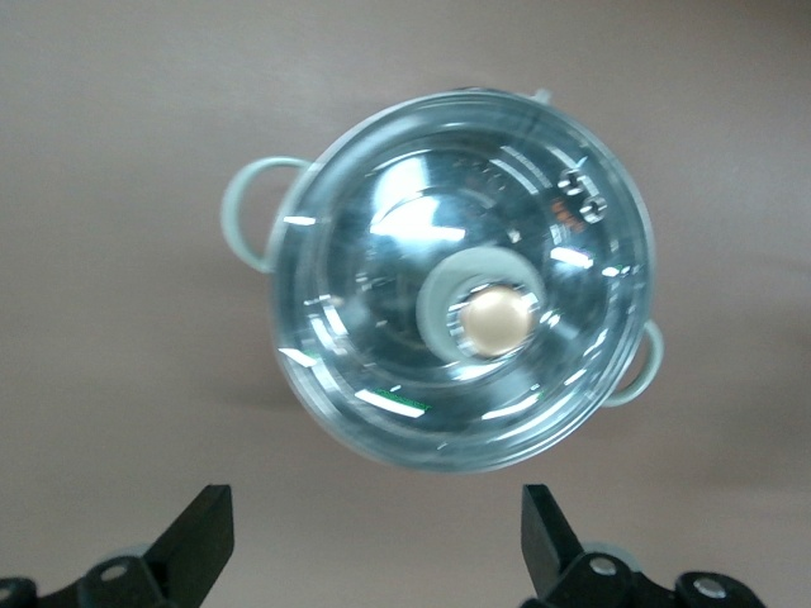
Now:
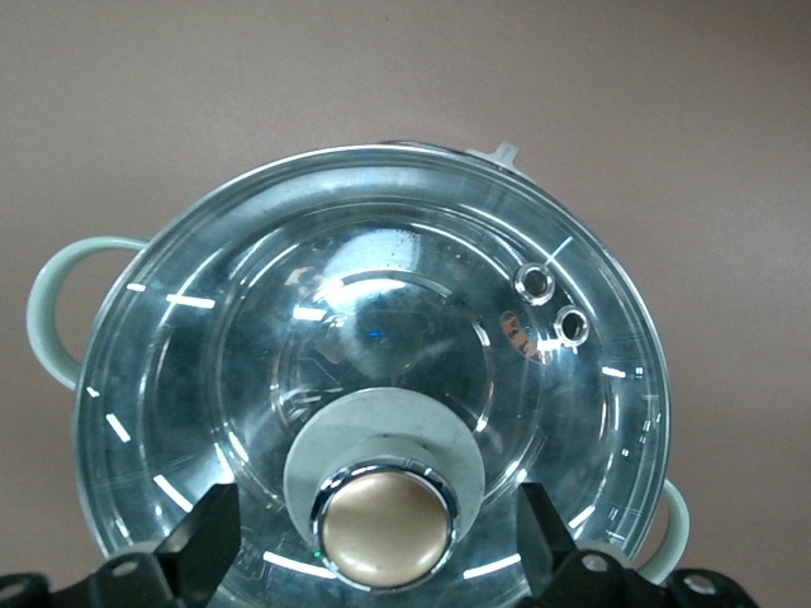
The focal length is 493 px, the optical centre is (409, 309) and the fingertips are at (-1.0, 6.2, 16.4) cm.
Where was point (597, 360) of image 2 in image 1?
[607, 232]
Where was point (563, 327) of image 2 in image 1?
[588, 209]
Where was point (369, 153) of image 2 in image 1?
[453, 98]
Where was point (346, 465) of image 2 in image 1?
[464, 292]
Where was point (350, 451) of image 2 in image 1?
[464, 284]
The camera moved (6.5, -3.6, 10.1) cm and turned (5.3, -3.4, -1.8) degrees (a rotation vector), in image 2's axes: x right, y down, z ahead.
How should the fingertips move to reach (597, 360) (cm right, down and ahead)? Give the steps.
In image 1: (607, 232)
Lens distortion: small
Without the rotation = (607, 232) rotated by (-5.3, 3.4, 1.8) degrees = (641, 284)
Shift in y = 284 - 360 = -76 px
Pixels from centre = 284 - 309 = -25 px
Depth = (focal length * move down - pixels from centre * move ahead) / shift = (493 * (-3.6) - (-25) * 10.1) / (-76) = (-1774.8 - (-252.5)) / (-76) = -1522.3 / (-76) = 20.0 cm
Right of the camera = (x - centre x) * depth / focal length = (597 - 409) * 20.0 / 493 = 7.6 cm
Down from the camera = (y - centre y) * depth / focal length = (360 - 309) * 20.0 / 493 = 2.1 cm
Offset = (right, down, depth) - fingertips = (7.6, 2.1, 20.0) - (-1.0, 6.2, 16.4) = (8.6, -4.1, 3.6) cm
Is that point where the fingertips would close? no
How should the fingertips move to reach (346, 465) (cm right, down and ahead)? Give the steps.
In image 1: (464, 292)
Lens distortion: small
Without the rotation = (464, 292) rotated by (-5.3, 3.4, 1.8) degrees = (494, 340)
Shift in x = 494 - 346 = 148 px
Pixels from centre = 494 - 409 = 85 px
Depth = (focal length * move right - pixels from centre * move ahead) / shift = (493 * 6.5 - 85 * 10.1) / 148 = (3204.5 - 858.5) / 148 = 2346 / 148 = 15.9 cm
Right of the camera = (x - centre x) * depth / focal length = (346 - 409) * 15.9 / 493 = -2.0 cm
Down from the camera = (y - centre y) * depth / focal length = (465 - 309) * 15.9 / 493 = 5.0 cm
Offset = (right, down, depth) - fingertips = (-2.0, 5.0, 15.9) - (-1.0, 6.2, 16.4) = (-1.0, -1.2, -0.5) cm
Is that point where the fingertips would close? maybe
